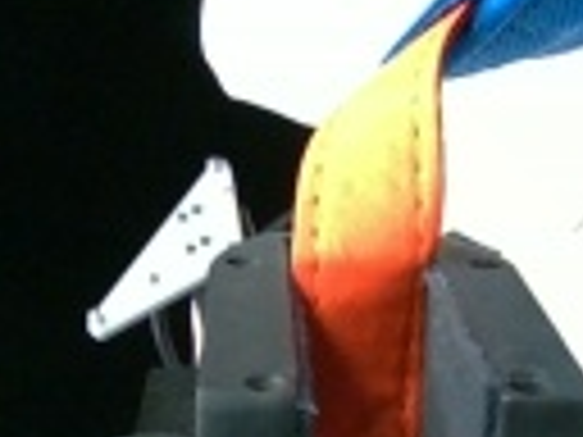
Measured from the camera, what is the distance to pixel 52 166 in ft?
4.176

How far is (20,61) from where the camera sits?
123.8 cm

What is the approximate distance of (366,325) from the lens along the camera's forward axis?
112 millimetres

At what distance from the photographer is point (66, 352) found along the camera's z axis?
4.302ft

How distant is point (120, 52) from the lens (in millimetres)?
1293

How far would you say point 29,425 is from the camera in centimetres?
130.1

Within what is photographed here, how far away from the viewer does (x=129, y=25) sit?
1.295m

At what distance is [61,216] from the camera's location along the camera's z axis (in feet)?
4.216

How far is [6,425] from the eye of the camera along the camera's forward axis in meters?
1.287
